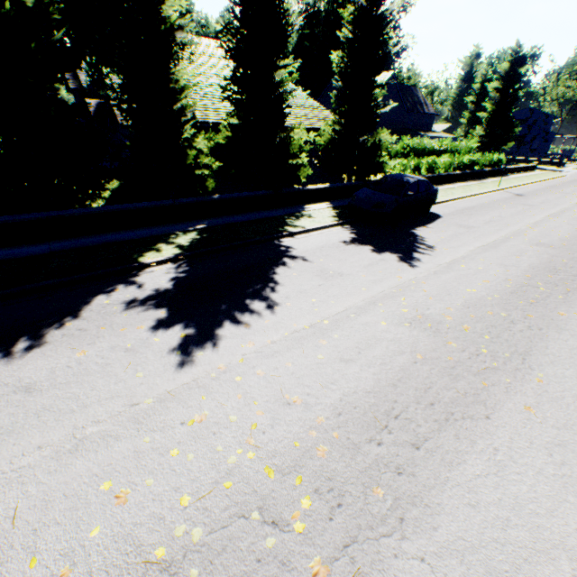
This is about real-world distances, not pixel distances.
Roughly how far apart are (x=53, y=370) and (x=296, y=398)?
11.6 feet

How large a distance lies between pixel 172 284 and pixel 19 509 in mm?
4522

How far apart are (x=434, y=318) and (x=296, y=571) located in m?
4.73

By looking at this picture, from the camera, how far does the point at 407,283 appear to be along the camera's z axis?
279 inches

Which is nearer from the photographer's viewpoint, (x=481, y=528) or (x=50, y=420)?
(x=481, y=528)

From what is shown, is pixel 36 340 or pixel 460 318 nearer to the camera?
pixel 36 340

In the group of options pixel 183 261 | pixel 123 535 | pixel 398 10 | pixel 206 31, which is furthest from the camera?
pixel 206 31

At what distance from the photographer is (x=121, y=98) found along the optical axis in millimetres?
9633

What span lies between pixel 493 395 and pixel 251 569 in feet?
12.2

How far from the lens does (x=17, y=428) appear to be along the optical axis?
3373 millimetres

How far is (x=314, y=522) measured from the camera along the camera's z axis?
267 centimetres

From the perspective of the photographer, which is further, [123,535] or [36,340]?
[36,340]

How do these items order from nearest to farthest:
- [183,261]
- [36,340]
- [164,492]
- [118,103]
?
[164,492], [36,340], [183,261], [118,103]

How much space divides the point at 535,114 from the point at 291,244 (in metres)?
88.5

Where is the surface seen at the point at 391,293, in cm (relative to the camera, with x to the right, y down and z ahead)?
(236, 11, 660)

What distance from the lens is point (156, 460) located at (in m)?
3.11

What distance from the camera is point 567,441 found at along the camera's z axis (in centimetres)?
349

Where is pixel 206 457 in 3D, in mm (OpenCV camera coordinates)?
(-892, 1848, 3154)

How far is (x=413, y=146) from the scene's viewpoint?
29.6m

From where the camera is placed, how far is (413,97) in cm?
5016

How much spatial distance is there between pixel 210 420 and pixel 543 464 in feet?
12.6

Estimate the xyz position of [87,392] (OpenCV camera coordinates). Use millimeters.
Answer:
(-2697, 1394, 3861)

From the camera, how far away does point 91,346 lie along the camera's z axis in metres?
4.67
